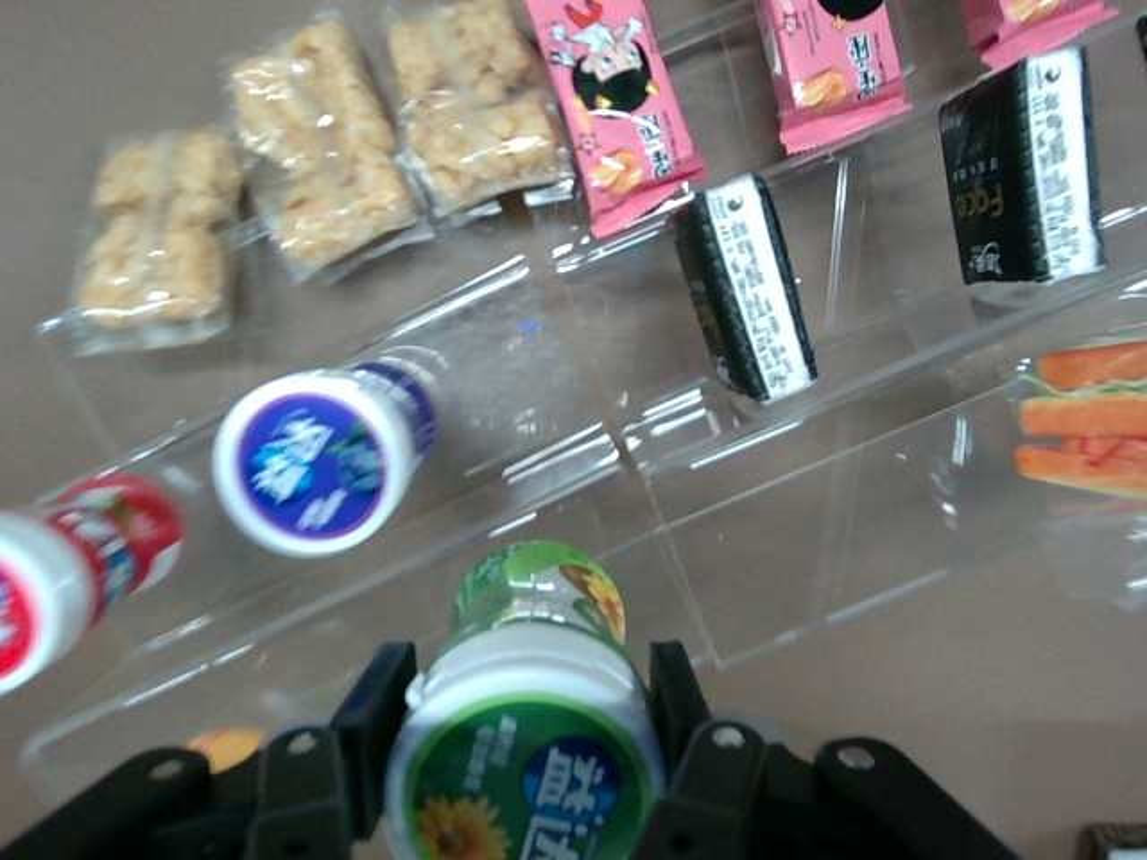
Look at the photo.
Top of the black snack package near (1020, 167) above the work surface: 6 inches
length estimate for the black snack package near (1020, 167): 3 inches
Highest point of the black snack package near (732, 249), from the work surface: 6 inches
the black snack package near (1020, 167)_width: 2 inches
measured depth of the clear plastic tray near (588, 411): 15 inches
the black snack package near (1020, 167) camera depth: 9 inches
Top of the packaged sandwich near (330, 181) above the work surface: 2 inches
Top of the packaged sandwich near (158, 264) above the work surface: 2 inches
